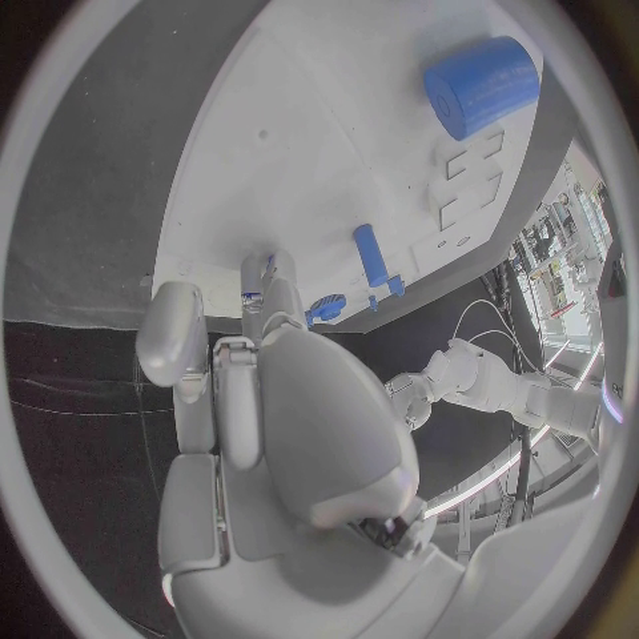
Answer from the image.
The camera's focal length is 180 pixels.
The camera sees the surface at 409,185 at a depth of 115 mm.
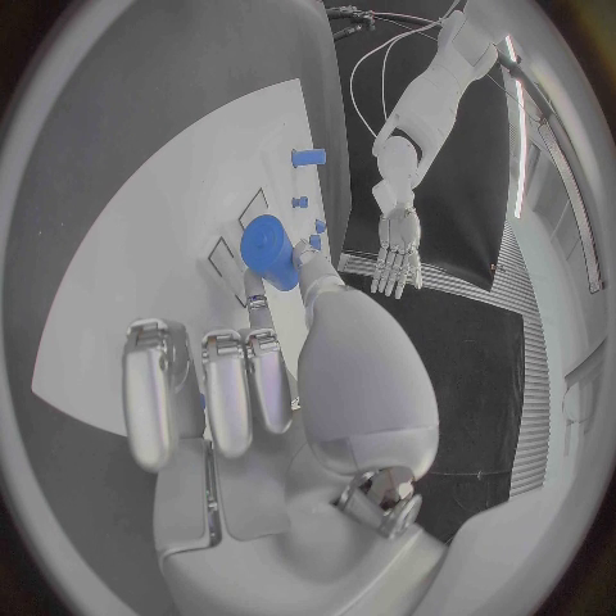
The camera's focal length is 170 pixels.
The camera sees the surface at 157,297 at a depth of 88 mm.
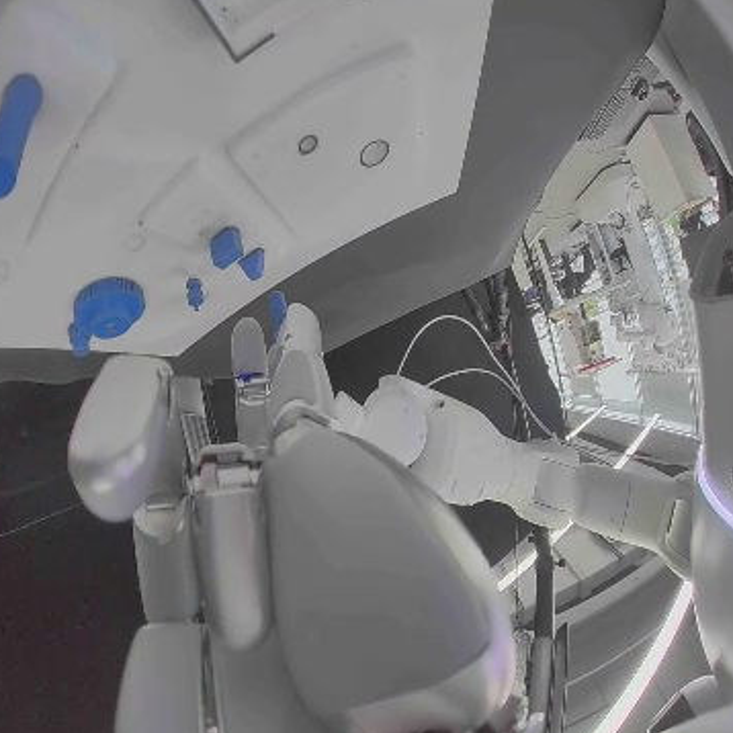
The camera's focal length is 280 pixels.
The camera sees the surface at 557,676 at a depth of 300 mm.
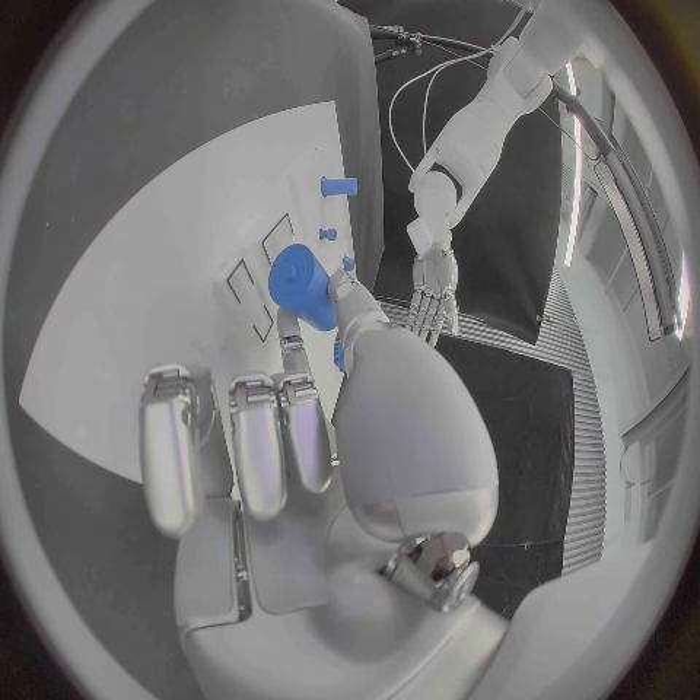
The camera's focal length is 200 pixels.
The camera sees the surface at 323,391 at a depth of 327 mm.
